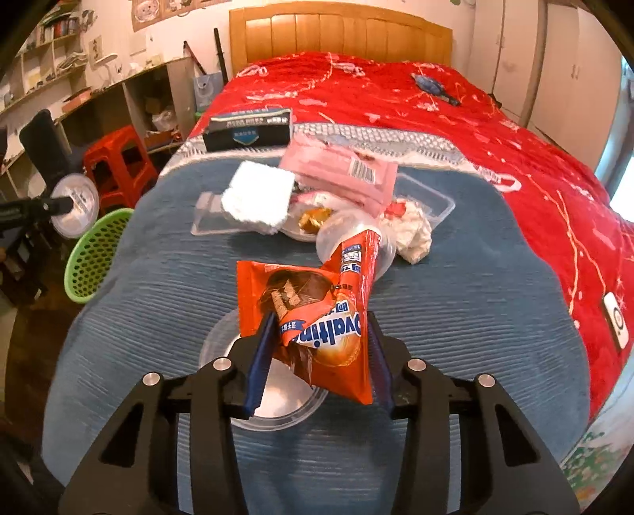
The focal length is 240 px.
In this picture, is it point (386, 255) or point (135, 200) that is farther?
point (135, 200)

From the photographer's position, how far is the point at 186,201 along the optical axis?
29.8 cm

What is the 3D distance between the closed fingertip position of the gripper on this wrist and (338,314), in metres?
0.028

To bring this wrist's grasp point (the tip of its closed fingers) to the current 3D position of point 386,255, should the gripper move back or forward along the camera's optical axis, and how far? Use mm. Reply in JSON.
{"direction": "forward", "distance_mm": 53}

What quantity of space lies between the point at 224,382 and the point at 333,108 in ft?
2.284

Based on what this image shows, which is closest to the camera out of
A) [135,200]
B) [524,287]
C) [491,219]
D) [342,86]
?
[524,287]

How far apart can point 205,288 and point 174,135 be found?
5.506 feet

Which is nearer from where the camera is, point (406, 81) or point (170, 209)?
point (170, 209)

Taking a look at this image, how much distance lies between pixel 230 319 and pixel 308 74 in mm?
1367

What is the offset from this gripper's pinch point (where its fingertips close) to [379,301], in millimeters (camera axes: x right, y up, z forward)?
(46, 1, 57)

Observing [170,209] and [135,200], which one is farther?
[135,200]

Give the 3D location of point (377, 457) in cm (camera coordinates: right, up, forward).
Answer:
(3.6, -12.6, 11.1)

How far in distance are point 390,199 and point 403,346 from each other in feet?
0.651

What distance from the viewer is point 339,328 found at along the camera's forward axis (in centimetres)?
10.0

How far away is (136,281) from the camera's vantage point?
0.205 metres

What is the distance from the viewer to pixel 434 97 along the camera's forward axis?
3.070ft

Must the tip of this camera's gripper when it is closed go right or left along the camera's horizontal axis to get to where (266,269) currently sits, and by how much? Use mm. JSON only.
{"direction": "left", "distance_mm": 31}

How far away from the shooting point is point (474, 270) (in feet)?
0.676

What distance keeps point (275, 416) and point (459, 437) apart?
0.127 m

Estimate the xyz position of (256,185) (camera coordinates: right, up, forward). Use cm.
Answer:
(-6.0, 6.6, 21.9)

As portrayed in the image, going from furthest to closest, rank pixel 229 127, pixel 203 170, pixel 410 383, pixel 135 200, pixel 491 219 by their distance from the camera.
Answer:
pixel 135 200 → pixel 229 127 → pixel 203 170 → pixel 491 219 → pixel 410 383

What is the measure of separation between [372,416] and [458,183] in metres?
0.370

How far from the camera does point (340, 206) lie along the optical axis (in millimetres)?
243

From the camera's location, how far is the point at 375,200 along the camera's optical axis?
0.249 m

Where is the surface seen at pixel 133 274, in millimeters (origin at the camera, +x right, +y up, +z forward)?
(-209, -21, 216)

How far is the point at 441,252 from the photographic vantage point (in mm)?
228

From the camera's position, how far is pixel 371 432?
0.403ft
